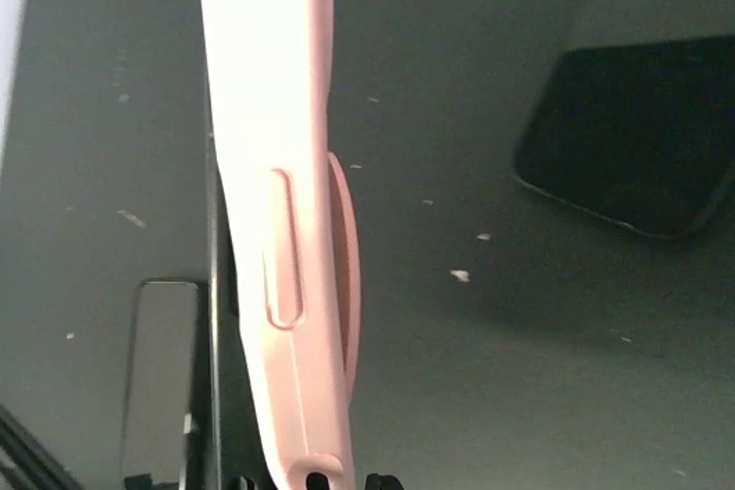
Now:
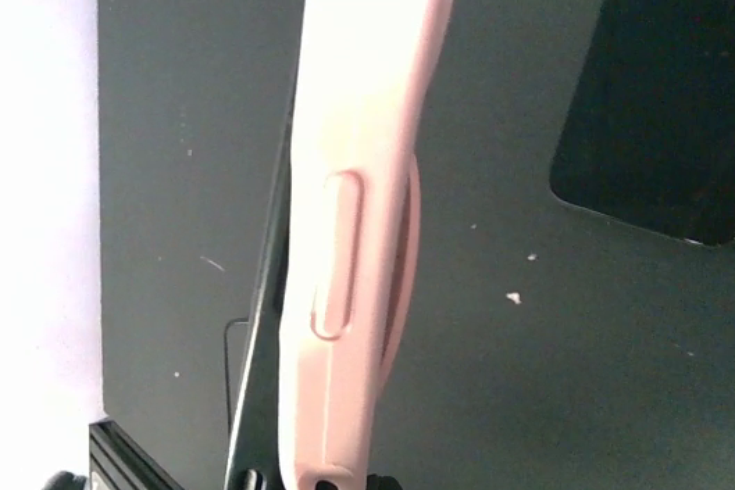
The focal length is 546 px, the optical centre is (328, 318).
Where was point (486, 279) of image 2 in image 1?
[438, 257]
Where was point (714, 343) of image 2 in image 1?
[648, 328]
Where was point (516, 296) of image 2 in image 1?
[465, 274]
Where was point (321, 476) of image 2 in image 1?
moved
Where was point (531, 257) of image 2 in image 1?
[483, 237]
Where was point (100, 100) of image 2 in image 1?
[21, 31]
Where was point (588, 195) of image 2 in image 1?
[548, 179]
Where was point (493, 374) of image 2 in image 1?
[430, 348]
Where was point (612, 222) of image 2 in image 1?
[566, 208]
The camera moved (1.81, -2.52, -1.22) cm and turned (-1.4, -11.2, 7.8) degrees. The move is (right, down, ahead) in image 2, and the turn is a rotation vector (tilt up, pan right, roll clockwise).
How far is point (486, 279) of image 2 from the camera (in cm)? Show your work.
Match in image 1: (438, 257)
Lens distortion: small
Corrected for the turn = (438, 257) rotated by (1.4, 11.2, -7.8) degrees = (544, 216)
Shift in y = 216 - 279 = -63 px
Pixels from centre = 216 - 318 = -102 px
Depth = (focal length · move down - pixels from centre · move ahead) / shift = (546 · (-2.52) - (-102) · (-1.22)) / (-63) = (-1375.92 - 124.44) / (-63) = -1500.36 / (-63) = 23.8 cm
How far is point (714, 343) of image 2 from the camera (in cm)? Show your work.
Match in image 1: (648, 328)
Lens distortion: small
Corrected for the turn = (648, 328) rotated by (1.4, 11.2, -7.8) degrees = (809, 257)
Shift in x = 809 - 714 = 95 px
Pixels from centre = 809 - 328 = 481 px
Depth = (focal length · move right - pixels from centre · move ahead) / shift = (546 · 1.81 - 481 · (-1.22)) / 95 = (988.26 - (-586.82)) / 95 = 1575.08 / 95 = 16.6 cm
